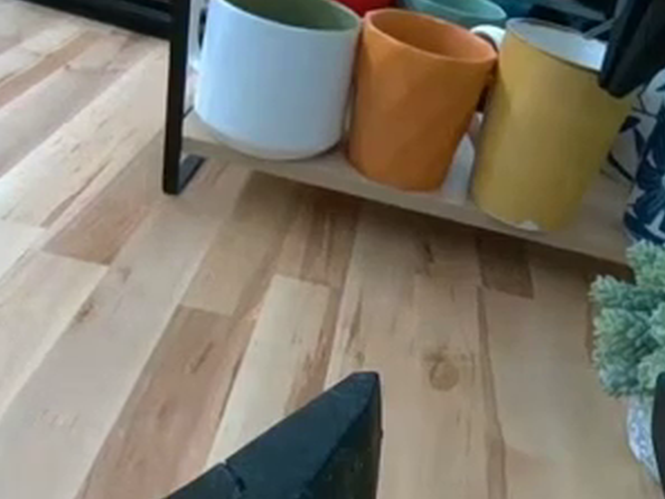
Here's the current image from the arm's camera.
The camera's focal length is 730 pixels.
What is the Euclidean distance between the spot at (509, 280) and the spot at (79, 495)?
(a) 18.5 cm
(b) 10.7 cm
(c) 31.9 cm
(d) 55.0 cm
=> c
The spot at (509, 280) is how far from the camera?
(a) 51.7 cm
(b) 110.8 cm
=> a
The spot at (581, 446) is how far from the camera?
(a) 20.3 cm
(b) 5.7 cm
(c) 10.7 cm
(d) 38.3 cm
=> d
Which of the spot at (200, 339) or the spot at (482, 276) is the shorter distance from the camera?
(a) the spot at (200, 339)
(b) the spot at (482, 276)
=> a
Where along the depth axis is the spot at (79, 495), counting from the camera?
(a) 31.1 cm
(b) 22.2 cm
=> a
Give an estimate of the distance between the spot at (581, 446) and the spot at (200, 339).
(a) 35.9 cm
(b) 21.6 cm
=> b
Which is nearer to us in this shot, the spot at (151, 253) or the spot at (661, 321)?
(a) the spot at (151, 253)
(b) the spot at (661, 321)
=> b
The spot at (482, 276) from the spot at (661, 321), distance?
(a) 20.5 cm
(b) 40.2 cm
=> a
